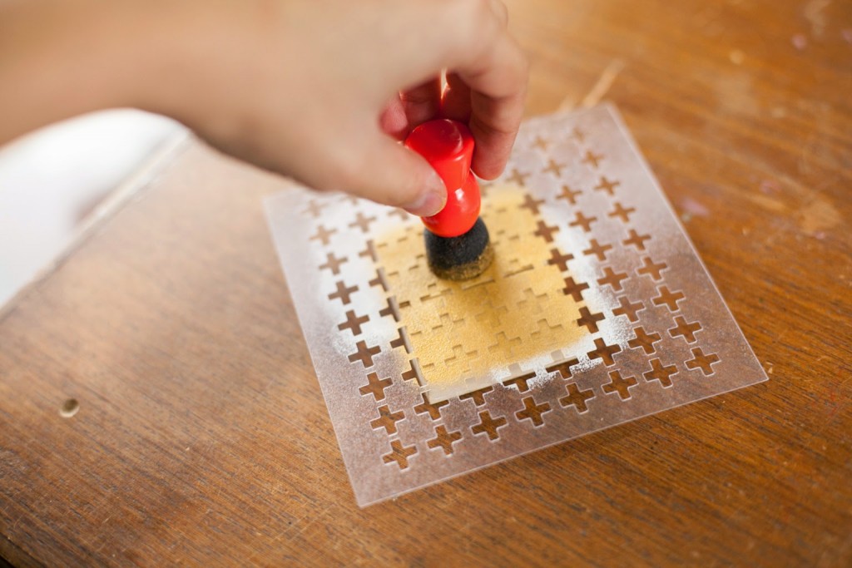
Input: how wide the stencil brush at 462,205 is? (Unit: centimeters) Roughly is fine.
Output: approximately 2cm
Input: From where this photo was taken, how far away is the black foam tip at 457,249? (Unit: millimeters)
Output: approximately 350mm
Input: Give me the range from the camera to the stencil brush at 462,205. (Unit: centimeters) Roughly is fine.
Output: approximately 33cm
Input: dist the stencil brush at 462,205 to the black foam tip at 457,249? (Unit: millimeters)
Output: approximately 25mm
